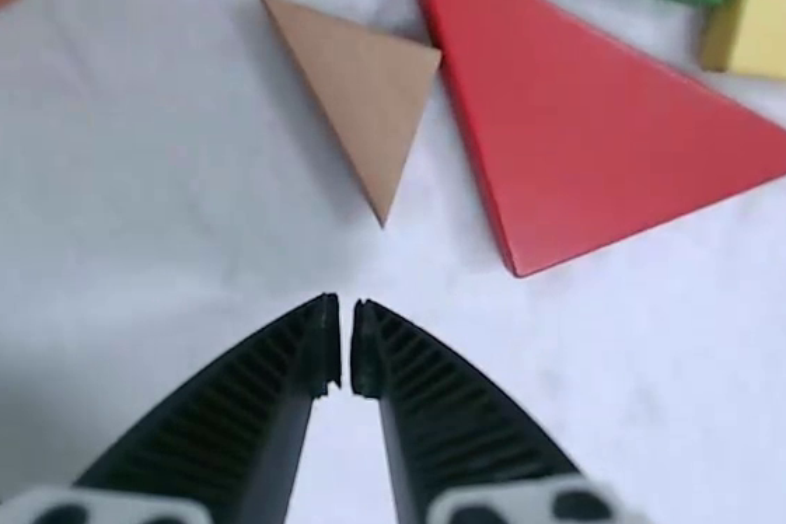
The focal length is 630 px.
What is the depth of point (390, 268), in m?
0.136
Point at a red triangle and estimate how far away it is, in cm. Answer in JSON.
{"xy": [580, 126], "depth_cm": 12.2}
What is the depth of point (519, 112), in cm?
12.1
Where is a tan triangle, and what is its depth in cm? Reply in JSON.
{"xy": [359, 97], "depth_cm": 11.5}
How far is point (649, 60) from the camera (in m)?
0.120
